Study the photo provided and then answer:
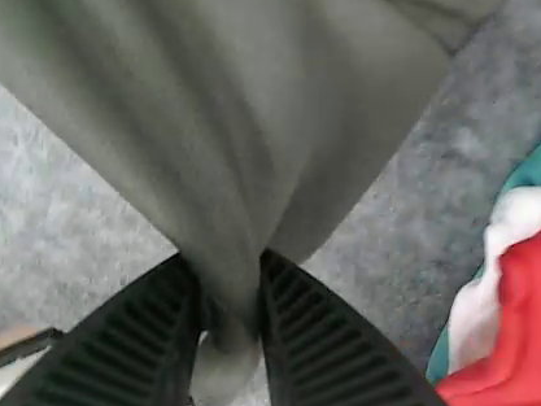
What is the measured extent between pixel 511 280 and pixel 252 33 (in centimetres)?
9.1

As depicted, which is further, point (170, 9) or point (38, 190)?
point (38, 190)

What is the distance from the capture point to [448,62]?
174 millimetres

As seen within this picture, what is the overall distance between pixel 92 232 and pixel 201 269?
102 mm

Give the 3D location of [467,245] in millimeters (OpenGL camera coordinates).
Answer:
(70, -15, -210)

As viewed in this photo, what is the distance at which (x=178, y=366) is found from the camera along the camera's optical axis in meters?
0.102

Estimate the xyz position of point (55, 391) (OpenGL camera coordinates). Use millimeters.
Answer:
(-31, -27, -86)

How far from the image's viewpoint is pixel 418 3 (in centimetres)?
15.8

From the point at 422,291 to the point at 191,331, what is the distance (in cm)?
13.1

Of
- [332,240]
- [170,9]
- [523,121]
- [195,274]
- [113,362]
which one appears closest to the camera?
[113,362]

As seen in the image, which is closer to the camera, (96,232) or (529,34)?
(529,34)

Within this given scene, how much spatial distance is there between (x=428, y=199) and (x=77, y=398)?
144mm

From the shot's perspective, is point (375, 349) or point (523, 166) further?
point (523, 166)

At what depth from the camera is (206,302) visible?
124mm

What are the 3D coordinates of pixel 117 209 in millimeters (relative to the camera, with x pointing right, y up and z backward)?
(-54, -2, -208)

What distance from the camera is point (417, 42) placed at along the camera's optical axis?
0.163 meters

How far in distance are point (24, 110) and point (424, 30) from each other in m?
0.128

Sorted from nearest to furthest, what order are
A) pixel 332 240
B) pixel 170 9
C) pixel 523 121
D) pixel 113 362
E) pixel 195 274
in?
pixel 113 362 → pixel 195 274 → pixel 170 9 → pixel 523 121 → pixel 332 240

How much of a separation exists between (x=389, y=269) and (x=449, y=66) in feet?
0.255

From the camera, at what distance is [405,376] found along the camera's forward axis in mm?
93

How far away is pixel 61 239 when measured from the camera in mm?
215

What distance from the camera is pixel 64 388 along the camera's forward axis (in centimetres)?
8.7

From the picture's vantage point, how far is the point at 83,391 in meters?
0.087
